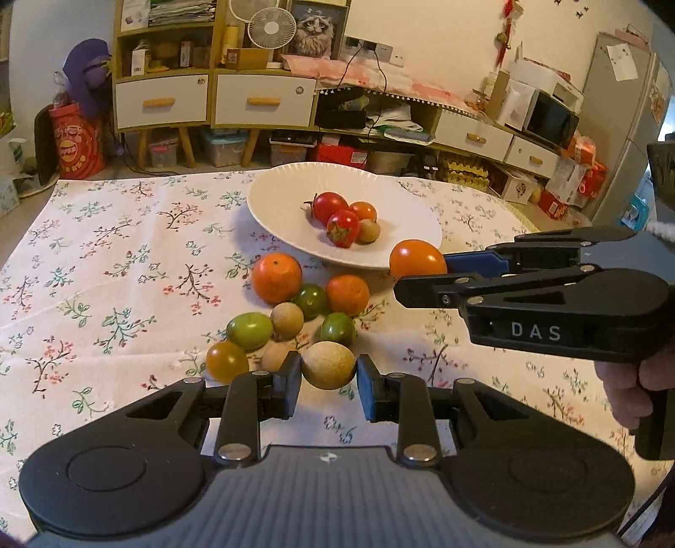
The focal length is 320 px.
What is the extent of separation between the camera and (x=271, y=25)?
87.0 cm

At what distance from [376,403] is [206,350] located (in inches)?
6.36

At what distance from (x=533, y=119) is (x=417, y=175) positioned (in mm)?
733

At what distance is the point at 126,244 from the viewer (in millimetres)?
281

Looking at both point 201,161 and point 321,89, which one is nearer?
point 321,89

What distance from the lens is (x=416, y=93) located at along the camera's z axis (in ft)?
3.545

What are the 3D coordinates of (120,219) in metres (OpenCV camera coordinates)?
(-0.246, -0.082, 0.307)

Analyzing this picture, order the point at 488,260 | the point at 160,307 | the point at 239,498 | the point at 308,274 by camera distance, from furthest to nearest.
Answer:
1. the point at 308,274
2. the point at 160,307
3. the point at 488,260
4. the point at 239,498

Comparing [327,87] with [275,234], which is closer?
[275,234]

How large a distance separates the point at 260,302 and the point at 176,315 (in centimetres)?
7.3

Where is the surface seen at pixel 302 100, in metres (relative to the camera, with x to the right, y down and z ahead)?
(-0.096, -0.700, 1.017)

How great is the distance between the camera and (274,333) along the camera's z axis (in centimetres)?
24.4

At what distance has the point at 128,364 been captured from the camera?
0.645ft

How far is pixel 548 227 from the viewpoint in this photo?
143.7cm

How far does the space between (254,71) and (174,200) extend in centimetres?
86.3

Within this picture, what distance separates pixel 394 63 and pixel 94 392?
1605 mm

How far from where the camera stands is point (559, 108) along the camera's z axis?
1.117m

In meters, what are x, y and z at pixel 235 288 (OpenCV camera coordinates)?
(-0.082, 0.000, 0.270)

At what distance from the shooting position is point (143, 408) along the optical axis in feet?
0.244

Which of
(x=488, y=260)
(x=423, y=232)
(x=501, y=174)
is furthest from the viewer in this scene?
(x=501, y=174)

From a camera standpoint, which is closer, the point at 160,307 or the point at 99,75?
the point at 160,307

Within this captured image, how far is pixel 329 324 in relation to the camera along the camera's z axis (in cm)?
23.5

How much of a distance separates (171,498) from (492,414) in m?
0.085
